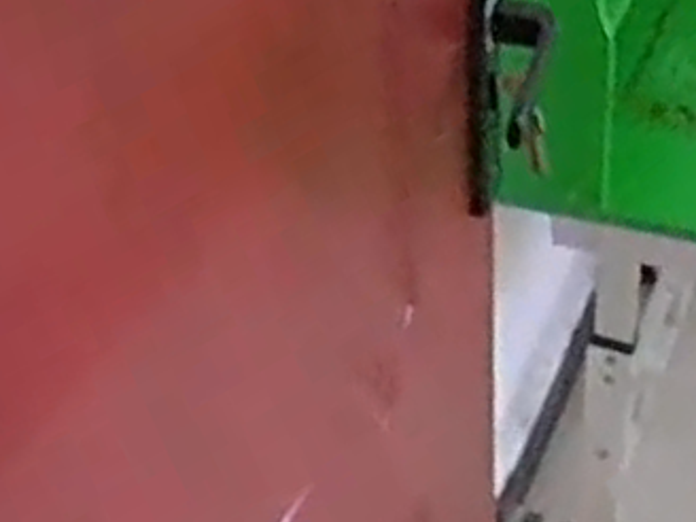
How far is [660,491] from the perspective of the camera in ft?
5.77

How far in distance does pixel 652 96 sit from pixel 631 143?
5.6 cm

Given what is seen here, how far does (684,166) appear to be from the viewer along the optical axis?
1568mm

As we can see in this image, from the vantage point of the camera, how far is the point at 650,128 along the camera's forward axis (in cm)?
157.5

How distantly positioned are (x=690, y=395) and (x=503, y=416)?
35.5 centimetres

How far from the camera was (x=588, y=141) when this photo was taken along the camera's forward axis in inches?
52.53

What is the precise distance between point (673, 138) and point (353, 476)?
856 mm

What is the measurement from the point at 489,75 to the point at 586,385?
0.81 metres

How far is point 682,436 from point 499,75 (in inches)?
33.88

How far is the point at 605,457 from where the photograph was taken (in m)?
1.74

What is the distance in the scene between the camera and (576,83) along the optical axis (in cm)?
130.3

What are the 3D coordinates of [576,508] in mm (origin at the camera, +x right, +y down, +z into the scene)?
(284, 307, 1813)

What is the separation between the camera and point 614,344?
1634 millimetres

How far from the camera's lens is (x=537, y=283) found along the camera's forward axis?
1.92 m

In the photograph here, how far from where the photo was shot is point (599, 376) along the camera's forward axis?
1676 millimetres

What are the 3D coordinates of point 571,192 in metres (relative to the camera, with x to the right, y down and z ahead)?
(0.212, -0.065, 1.370)

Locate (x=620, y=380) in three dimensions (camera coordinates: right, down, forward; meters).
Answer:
(0.314, 0.138, 1.672)
